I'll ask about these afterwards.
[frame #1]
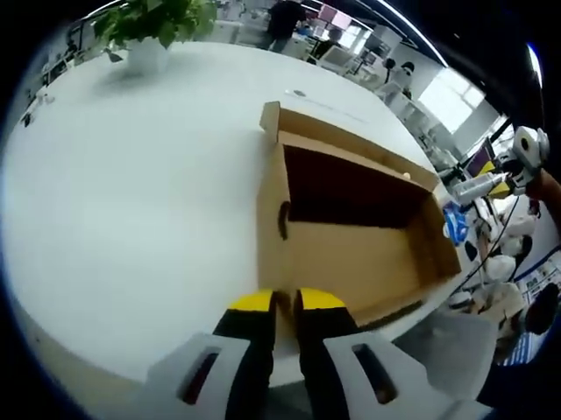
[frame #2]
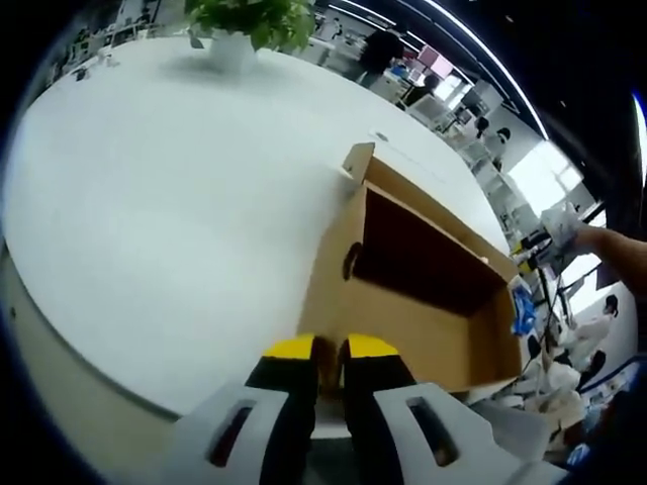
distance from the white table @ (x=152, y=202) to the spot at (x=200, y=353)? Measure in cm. approx. 15.9 cm
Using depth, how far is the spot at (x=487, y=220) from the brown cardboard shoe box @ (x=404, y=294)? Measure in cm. approx. 67.1 cm
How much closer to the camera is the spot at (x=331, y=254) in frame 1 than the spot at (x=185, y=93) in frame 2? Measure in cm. 6.1 cm
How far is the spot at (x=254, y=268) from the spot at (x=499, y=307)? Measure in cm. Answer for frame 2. approx. 34.1 cm
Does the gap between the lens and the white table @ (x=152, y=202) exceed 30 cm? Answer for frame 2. no
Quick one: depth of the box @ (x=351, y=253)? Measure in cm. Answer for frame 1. approx. 22.3 cm
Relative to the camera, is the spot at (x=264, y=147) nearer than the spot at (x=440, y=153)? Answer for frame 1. yes
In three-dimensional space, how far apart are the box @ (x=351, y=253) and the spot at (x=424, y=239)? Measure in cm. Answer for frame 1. approx. 17.0 cm
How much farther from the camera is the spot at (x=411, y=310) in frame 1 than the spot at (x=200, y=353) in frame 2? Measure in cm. 9.4 cm
